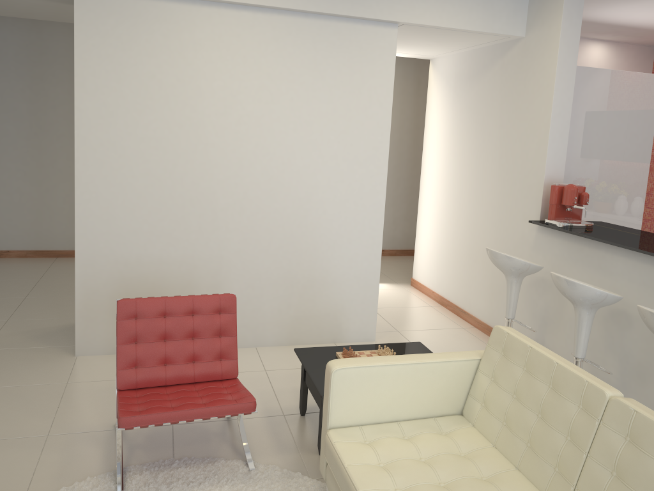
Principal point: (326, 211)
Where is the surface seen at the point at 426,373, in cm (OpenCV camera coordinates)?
(50, 80, 280)

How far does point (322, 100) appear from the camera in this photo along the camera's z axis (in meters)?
4.63

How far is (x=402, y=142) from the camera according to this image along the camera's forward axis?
8.57 meters

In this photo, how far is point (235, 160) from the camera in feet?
14.8

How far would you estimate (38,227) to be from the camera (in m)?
7.35

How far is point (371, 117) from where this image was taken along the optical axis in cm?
477

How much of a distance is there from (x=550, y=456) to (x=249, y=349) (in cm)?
290

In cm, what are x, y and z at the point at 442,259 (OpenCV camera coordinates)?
(129, 53, 634)

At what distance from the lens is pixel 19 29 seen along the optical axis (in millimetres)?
6960

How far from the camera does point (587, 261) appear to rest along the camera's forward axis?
13.7 feet

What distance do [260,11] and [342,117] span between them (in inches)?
41.4

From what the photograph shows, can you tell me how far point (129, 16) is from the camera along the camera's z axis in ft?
13.6

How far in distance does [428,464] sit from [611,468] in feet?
2.42

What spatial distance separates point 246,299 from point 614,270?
9.18 feet

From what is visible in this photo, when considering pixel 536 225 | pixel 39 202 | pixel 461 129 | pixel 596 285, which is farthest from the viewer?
pixel 39 202

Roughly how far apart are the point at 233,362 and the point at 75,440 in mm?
982

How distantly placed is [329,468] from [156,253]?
2419 millimetres

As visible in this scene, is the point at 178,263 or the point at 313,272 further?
the point at 313,272

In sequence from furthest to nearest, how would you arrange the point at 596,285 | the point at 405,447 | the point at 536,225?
1. the point at 536,225
2. the point at 596,285
3. the point at 405,447

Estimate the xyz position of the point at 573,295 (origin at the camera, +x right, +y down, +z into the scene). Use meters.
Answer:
(1.56, 0.52, 3.58)

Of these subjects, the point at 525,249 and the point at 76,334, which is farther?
the point at 525,249

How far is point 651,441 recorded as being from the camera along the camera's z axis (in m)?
1.91
